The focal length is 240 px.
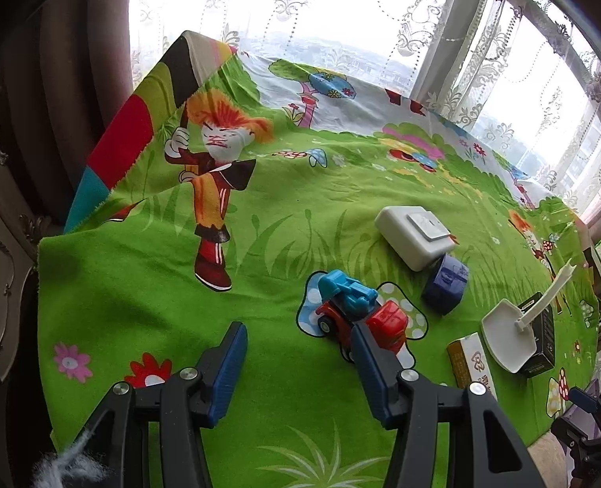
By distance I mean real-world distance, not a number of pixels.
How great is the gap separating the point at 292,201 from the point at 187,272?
0.12m

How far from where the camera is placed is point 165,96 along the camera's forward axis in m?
0.16

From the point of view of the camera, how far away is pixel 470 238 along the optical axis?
0.839ft

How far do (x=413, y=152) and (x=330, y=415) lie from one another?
1.400 ft

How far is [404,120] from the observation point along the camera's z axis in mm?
435

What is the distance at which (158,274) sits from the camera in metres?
0.11

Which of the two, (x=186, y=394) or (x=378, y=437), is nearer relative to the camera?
(x=186, y=394)

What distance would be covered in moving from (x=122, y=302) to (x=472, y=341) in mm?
230

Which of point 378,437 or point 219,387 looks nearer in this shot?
point 219,387

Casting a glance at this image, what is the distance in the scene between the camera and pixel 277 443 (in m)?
0.09

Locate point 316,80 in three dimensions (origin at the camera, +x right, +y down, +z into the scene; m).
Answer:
(0.032, -0.314, 0.389)

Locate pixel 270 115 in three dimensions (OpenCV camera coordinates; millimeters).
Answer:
(-39, -173, 293)

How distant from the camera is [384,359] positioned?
8.4cm

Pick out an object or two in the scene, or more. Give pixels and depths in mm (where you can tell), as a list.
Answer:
- white scoop [515,330]
- carved cabinet [2,227]
- white box [414,236]: 183 mm
- dark blue sharpener [446,285]: 163 mm

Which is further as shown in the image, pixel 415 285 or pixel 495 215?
pixel 495 215

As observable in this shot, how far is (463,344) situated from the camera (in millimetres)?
137

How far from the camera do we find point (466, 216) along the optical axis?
289mm

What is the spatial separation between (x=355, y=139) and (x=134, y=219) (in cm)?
33.1
